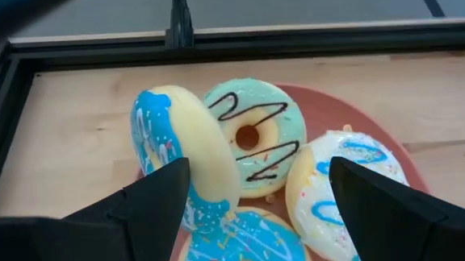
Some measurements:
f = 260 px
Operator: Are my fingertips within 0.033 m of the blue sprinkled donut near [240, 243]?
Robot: nope
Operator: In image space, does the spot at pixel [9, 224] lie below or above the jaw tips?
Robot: below
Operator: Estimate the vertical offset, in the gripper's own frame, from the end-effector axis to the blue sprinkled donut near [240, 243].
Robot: down: 0.062 m
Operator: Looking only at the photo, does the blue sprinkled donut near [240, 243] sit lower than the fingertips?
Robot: yep
